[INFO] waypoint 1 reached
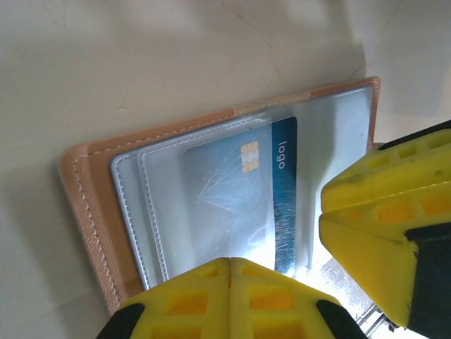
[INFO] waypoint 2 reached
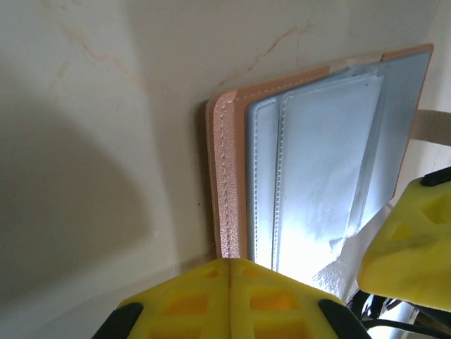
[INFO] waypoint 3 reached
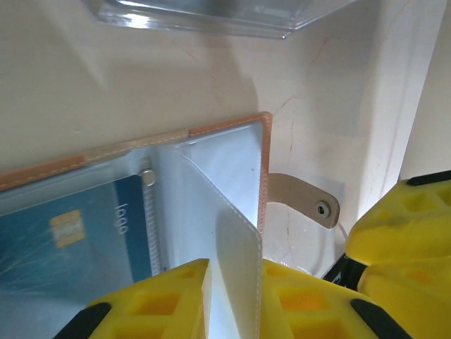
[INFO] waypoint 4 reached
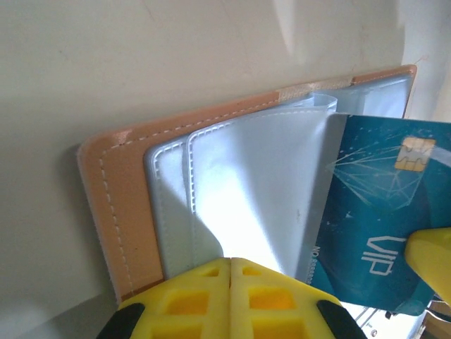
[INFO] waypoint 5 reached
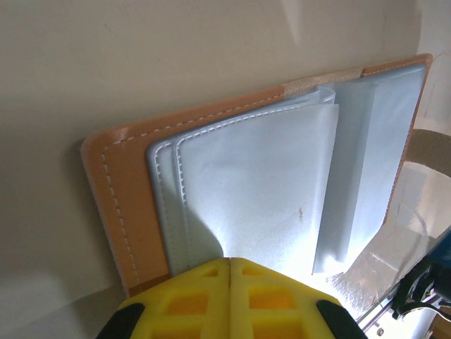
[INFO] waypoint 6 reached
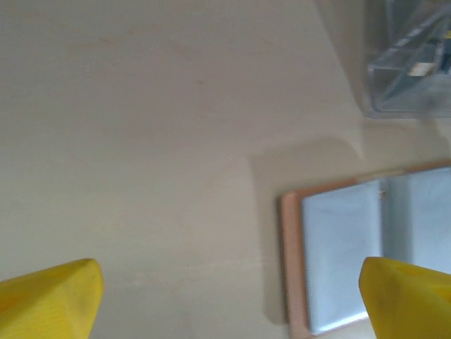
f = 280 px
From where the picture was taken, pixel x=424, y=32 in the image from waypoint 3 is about 383 millimetres away.
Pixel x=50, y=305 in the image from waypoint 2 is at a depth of 67 millimetres.
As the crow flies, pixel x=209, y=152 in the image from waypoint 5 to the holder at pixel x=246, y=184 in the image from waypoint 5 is 18 millimetres.
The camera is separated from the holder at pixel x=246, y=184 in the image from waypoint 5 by 84 millimetres.
